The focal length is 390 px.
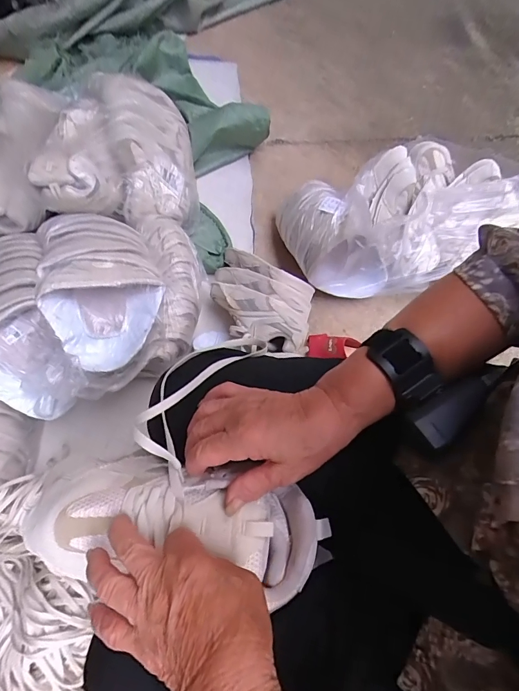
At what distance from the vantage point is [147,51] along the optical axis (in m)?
1.13

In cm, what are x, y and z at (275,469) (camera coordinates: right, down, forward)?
(1.2, 8.9, 27.6)

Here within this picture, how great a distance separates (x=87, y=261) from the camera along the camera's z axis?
2.034ft

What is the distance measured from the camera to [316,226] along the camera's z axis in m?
0.79

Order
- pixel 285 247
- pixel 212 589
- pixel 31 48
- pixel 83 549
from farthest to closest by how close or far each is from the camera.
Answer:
1. pixel 31 48
2. pixel 285 247
3. pixel 83 549
4. pixel 212 589

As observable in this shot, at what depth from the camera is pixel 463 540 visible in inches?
10.09

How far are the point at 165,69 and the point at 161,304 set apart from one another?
94.9 centimetres

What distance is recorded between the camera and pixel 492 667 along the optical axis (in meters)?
0.23

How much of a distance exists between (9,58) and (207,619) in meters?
1.49

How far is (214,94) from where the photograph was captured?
1.26 metres

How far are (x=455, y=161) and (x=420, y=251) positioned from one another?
30.4 cm

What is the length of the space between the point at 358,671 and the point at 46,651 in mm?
420

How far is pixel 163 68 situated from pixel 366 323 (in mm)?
1000

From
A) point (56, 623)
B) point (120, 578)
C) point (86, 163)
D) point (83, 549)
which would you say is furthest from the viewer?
point (86, 163)

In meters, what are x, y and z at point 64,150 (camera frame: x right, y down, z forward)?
(-0.372, -0.372, 0.738)

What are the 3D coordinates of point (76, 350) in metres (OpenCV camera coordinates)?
(-0.282, 0.008, 0.596)

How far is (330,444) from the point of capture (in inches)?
10.91

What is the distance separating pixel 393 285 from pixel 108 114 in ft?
2.28

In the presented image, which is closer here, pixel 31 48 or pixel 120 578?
pixel 120 578

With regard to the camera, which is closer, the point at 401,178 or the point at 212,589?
the point at 212,589

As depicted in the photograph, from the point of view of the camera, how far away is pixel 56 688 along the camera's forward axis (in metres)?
0.49

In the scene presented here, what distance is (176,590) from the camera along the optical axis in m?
0.23

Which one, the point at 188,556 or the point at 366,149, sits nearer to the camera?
the point at 188,556
